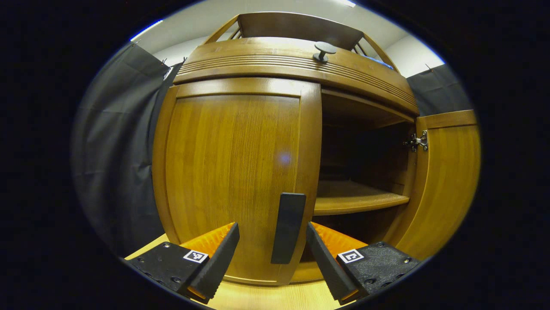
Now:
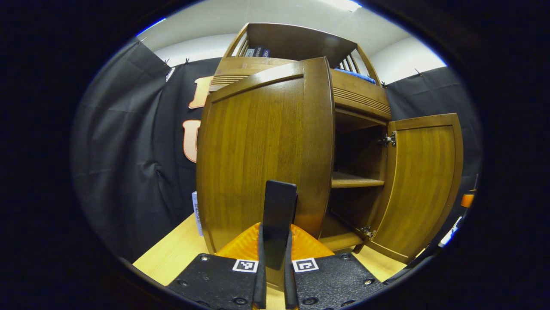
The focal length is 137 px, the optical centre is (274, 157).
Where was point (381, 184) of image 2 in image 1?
[405, 201]
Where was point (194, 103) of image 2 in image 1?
hidden
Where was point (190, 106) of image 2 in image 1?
hidden
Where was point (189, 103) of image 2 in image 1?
hidden
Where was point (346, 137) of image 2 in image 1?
[361, 138]
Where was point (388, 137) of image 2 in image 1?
[418, 139]
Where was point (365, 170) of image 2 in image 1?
[384, 181]
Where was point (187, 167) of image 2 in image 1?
hidden
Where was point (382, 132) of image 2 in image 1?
[409, 132]
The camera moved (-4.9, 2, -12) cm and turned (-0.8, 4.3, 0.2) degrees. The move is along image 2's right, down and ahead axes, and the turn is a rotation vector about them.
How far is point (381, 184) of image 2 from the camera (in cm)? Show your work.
Same point in image 1: (405, 201)
Lens distortion: too large to triangulate
Estimated depth ≈ 34.4 cm
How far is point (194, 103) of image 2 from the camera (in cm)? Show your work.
Same point in image 1: hidden, so can't triangulate
Estimated depth ≈ 79.9 cm
